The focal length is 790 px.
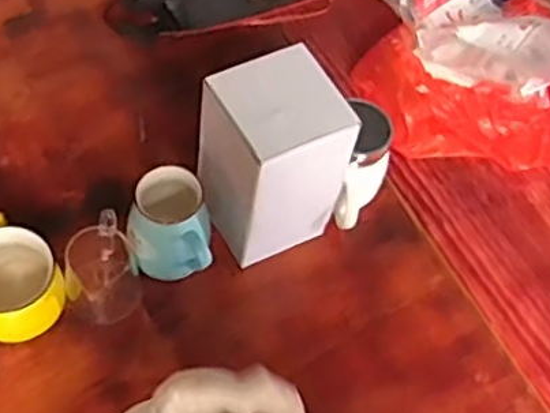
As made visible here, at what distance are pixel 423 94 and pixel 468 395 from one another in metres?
0.35

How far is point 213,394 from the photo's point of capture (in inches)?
12.35

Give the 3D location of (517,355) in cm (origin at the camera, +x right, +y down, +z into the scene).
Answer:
(24.9, 15.3, 82.2)

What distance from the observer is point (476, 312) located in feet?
2.77

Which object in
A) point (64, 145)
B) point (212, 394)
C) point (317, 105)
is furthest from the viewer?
point (64, 145)

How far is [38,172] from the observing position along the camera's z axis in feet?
2.86

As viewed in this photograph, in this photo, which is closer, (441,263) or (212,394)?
(212,394)

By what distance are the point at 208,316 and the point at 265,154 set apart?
20.3 centimetres

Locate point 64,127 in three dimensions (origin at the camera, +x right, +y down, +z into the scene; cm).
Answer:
(-24.1, -9.1, 90.6)

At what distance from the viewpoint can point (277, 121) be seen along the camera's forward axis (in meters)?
0.70

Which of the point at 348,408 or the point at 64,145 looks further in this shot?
the point at 64,145

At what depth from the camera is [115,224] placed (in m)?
0.78

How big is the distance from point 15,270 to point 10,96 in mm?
236

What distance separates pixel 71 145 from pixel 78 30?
0.17 m

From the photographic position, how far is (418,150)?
92.7 centimetres

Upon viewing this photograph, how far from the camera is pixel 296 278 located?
82.7cm

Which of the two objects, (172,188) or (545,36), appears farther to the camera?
(545,36)

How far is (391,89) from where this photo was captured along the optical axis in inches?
36.52

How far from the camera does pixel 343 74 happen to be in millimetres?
991

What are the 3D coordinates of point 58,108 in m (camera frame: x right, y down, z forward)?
(-0.253, -0.115, 0.920)

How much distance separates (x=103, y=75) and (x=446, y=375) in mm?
520

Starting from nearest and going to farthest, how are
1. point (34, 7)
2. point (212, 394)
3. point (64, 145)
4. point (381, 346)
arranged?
point (212, 394) < point (381, 346) < point (64, 145) < point (34, 7)

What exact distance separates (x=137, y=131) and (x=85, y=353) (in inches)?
10.66
